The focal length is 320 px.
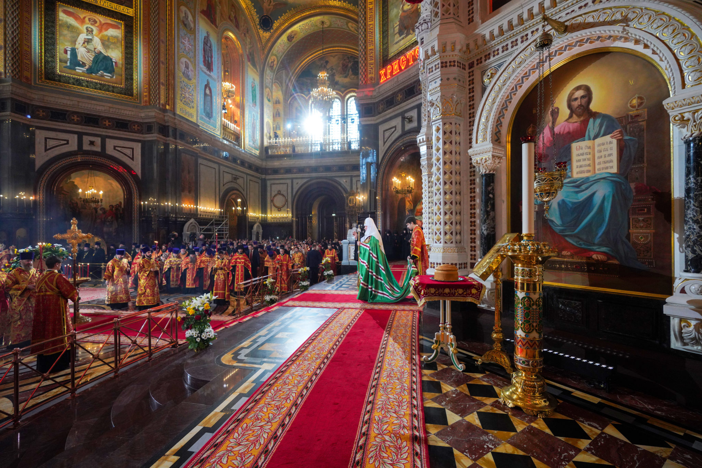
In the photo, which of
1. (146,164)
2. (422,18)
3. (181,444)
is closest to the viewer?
(181,444)

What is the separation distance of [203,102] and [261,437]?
2044cm

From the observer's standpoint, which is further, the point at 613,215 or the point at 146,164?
the point at 146,164

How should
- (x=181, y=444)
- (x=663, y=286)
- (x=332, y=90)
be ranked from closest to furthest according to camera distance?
(x=181, y=444), (x=663, y=286), (x=332, y=90)

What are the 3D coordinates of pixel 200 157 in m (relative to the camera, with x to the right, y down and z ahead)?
(-8.73, -4.44, 18.52)

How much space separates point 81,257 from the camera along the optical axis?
1353 cm

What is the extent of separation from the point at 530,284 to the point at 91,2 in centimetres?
2170

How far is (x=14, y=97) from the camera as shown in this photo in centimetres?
1303

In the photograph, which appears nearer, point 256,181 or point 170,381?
point 170,381

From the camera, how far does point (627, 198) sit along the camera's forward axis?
3783mm

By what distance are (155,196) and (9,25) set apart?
8.44 meters

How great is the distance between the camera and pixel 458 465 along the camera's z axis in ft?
7.59

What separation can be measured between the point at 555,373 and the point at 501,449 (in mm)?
1980

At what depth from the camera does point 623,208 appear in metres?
3.82

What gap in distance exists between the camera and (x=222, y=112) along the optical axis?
20.9 m

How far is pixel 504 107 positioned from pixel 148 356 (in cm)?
677

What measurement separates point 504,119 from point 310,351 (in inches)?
180

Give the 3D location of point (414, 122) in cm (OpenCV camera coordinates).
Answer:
(254, -448, 1282)

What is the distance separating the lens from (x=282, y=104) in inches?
1084

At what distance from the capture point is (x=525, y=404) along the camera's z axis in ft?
9.89

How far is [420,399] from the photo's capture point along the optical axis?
3230 millimetres

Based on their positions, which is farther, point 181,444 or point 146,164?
point 146,164

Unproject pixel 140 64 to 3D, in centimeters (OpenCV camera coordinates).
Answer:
(-1053, -845, 1591)
